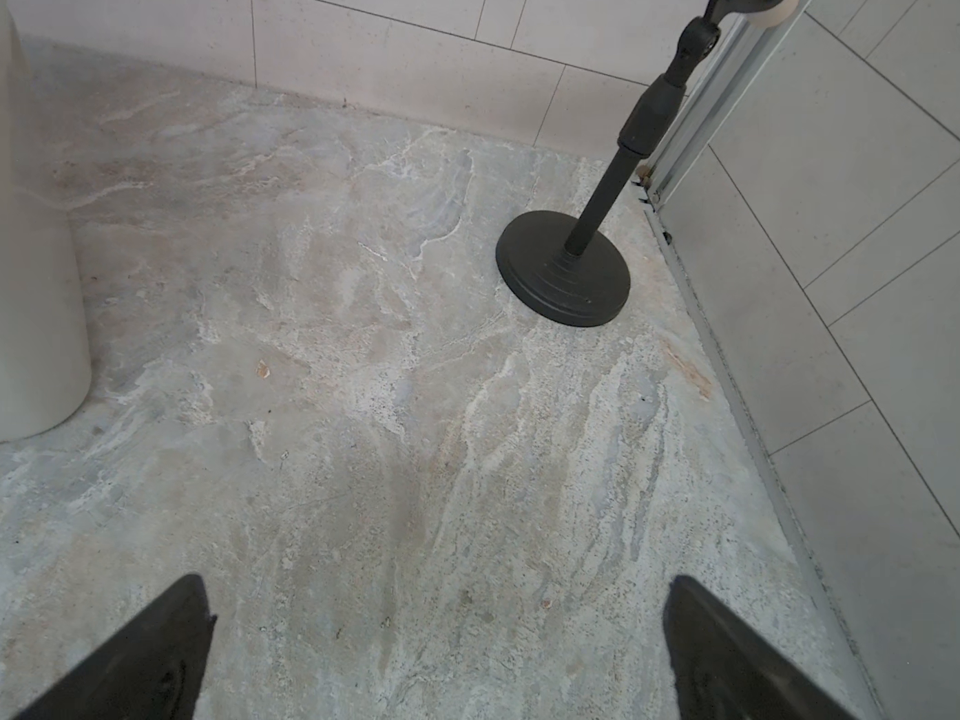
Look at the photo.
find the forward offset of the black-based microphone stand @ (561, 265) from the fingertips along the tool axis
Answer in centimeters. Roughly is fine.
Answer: 29 cm
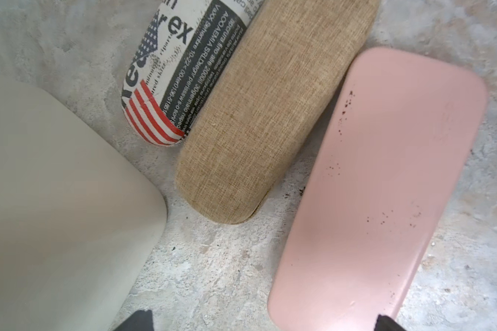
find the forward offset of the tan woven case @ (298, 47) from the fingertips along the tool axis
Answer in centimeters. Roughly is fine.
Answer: 8 cm
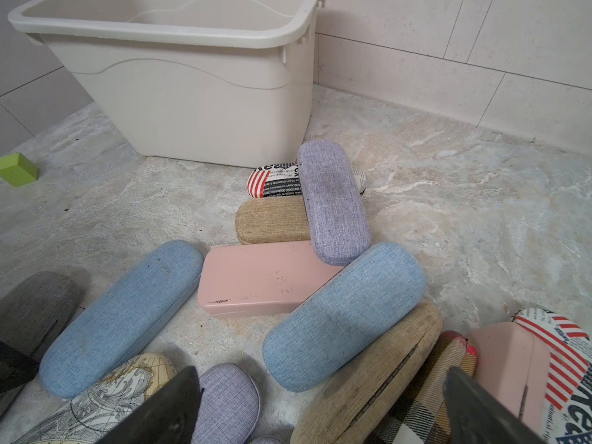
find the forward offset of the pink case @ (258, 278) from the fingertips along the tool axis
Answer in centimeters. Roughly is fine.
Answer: 15 cm
